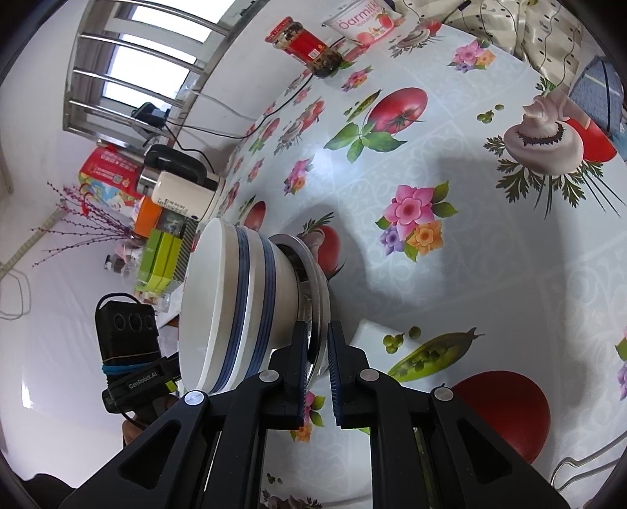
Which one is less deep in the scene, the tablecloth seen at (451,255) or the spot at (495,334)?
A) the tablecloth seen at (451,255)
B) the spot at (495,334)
B

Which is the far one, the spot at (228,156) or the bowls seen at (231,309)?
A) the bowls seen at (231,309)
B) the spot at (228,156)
B

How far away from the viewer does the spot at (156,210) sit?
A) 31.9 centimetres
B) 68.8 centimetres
B

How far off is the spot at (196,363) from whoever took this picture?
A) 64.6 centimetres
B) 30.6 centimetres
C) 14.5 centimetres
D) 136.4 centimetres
C

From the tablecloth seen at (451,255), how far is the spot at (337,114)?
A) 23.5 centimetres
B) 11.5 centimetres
A

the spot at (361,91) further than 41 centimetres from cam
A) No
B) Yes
A

